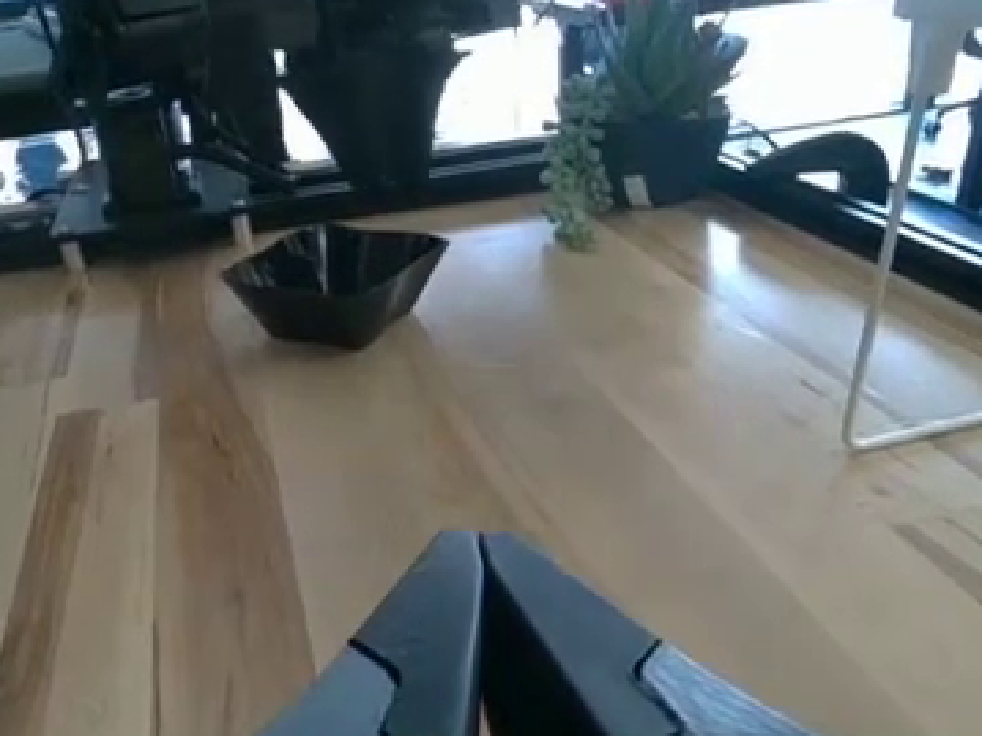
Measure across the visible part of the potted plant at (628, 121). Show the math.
Real span ≈ 10.4 cm
Endpoints: (558, 103), (719, 145)
Apparent span = √((719 − 558)² + (145 − 103)²) = 166 px
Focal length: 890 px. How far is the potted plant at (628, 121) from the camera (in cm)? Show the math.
Distance = focal length × real span / apparent span = 890 × 10.4 / 166 = 55.8 cm
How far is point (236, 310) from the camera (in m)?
0.476
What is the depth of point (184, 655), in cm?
25.3
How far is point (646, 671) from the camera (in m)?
0.068
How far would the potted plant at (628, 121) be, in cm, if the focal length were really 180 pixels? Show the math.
Distance = focal length × real span / apparent span = 180 × 10.4 / 166 = 11.3 cm
